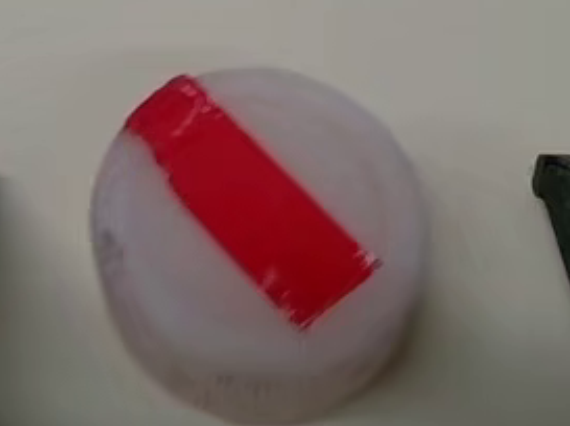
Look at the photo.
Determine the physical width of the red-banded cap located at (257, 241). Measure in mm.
My estimate is 36 mm.
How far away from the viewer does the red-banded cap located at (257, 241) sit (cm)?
Its depth is about 8.4 cm.
